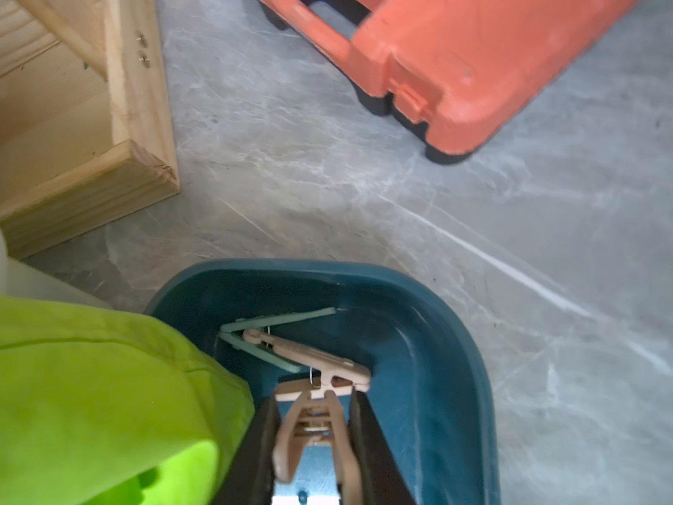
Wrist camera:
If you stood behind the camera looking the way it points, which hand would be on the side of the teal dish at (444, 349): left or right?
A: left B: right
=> B: right
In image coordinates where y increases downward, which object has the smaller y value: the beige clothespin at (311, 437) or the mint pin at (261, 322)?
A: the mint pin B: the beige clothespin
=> A: the mint pin
